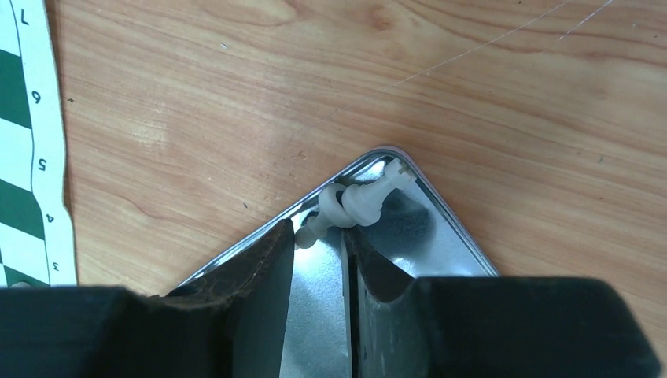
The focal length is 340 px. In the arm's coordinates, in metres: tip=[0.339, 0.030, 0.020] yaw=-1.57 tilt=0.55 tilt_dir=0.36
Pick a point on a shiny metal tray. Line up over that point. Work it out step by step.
Shiny metal tray: at (420, 236)
Spot straight below the gripper: (316, 227)
Offset right in the picture ≈ 0.045 m
Offset up in the picture ≈ -0.001 m
Picture right, in the arm's axes = (cos(yaw), sin(yaw)) = (cos(-1.57), sin(-1.57)) = (0.001, -1.000)
Picture up, in the arm's axes = (-sin(yaw), cos(yaw)) = (1.000, 0.001)
Move = offset right × picture right + offset up × picture up = 0.045 × (0.001, -1.000) + (-0.001) × (1.000, 0.001) = (-0.001, -0.045) m
Goal = tip + move = (0.339, 0.030) + (-0.001, -0.045) = (0.338, -0.015) m
Length of the move = √((-0.001)² + (-0.045)²) = 0.045 m
Lined up before the move (within 0.02 m)? 0.045 ≥ 0.02, so no
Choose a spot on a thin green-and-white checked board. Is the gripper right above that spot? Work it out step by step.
Thin green-and-white checked board: at (35, 222)
Spot straight below the gripper: (316, 227)
Offset right in the picture ≈ -0.178 m
Offset up in the picture ≈ -0.021 m
Picture right, in the arm's axes = (cos(yaw), sin(yaw)) = (cos(-1.57), sin(-1.57)) = (0.001, -1.000)
Picture up, in the arm's axes = (-sin(yaw), cos(yaw)) = (1.000, 0.001)
Move = offset right × picture right + offset up × picture up = -0.178 × (0.001, -1.000) + (-0.021) × (1.000, 0.001) = (-0.021, 0.178) m
Goal = tip + move = (0.339, 0.030) + (-0.021, 0.178) = (0.318, 0.208) m
Length of the move = √((-0.021)² + 0.178²) = 0.179 m
Lined up (within 0.02 m)? 0.179 ≥ 0.02, so no
